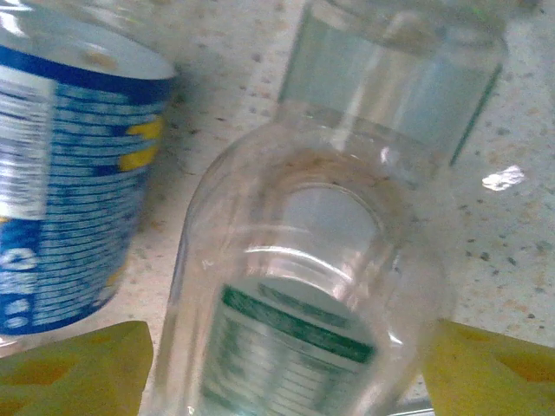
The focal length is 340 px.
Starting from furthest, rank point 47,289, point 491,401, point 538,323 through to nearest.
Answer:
point 538,323 → point 47,289 → point 491,401

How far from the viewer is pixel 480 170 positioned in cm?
9.8

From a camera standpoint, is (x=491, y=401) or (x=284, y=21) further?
(x=284, y=21)

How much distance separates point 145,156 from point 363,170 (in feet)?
0.21

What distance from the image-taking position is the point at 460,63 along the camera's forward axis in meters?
0.09

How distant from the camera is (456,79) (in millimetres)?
91

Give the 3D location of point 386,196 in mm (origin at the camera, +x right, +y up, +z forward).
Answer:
(34, 5, 107)

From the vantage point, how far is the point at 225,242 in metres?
0.12

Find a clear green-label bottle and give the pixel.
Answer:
[303,286]

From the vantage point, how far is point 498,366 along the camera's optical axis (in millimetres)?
64

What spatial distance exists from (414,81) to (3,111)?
0.10 m

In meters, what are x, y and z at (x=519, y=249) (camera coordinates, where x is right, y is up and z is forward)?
(0.074, -0.012, 0.103)

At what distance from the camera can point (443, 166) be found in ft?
0.33

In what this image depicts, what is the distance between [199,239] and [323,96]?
68mm

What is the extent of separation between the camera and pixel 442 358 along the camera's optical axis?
0.262 feet

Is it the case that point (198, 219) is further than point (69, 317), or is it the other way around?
point (198, 219)

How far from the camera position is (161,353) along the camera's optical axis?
162 millimetres

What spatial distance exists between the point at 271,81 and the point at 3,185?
0.07 meters
